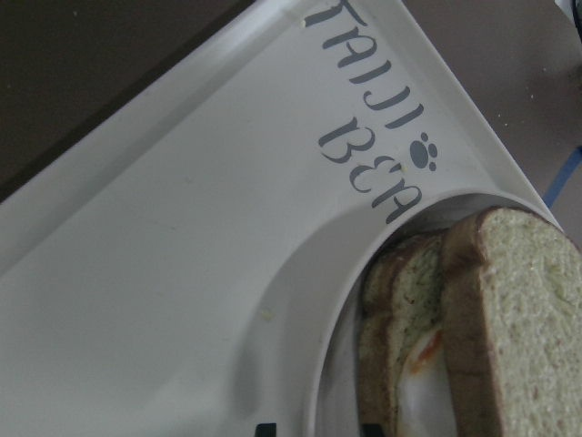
1. Judge whether the surface at <163, 350> lies more than 3.3 in away from the camera. (Y/N)
Y.
2. The surface at <421, 178> is how far from the camera? In inches, please. Digits only.
8.8
3. For this image, determine the depth of the surface at <143, 326>. In inches, please. Digits only.
6.1
4. If you stretched a string from the surface at <163, 350> straight to the surface at <515, 128>, how long would it be? In inches, please. Digits only.
9.4
5. If I'm looking through this camera, how far away is the surface at <515, 163>? In inches, please. Digits only.
9.7
